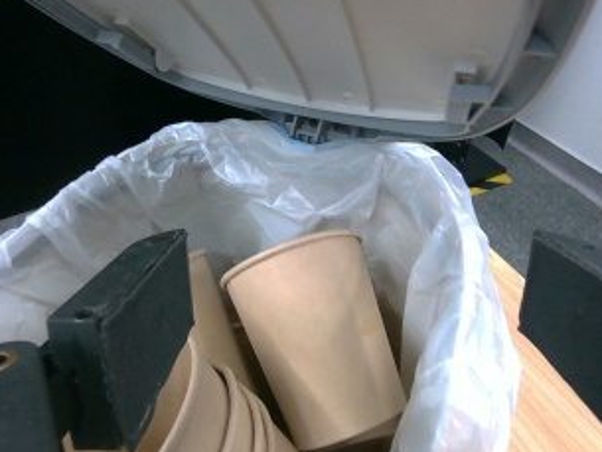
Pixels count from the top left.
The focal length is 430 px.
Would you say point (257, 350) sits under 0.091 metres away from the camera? No.
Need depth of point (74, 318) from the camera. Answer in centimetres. Its depth is about 6.3 centimetres.
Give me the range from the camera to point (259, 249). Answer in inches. About 10.4 inches from the camera.
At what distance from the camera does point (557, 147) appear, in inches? Estimated at 59.0 inches.
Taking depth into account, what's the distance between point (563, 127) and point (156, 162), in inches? About 63.5 inches, straight-line.
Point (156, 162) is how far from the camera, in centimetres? The depth is 23.6 centimetres.
